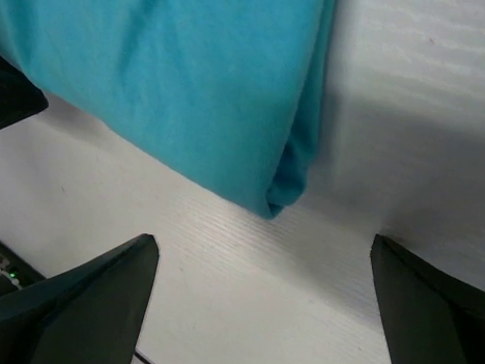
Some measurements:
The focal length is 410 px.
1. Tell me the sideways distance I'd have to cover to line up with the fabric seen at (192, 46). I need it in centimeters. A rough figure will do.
Just about 2 centimeters left.
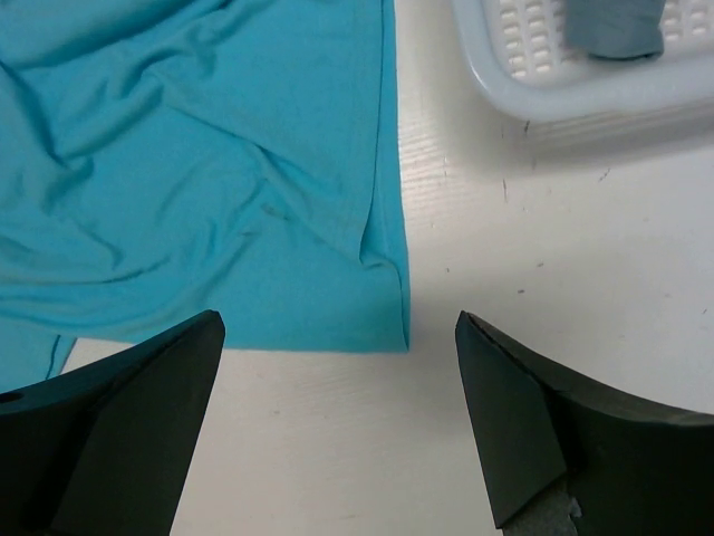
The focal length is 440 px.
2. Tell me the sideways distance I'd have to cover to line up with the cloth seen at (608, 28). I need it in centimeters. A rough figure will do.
Just about 15 centimeters right.
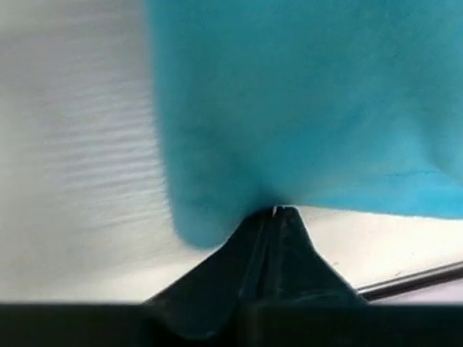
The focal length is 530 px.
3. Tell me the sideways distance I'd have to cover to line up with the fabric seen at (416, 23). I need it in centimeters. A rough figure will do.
Just about 3 centimeters right.
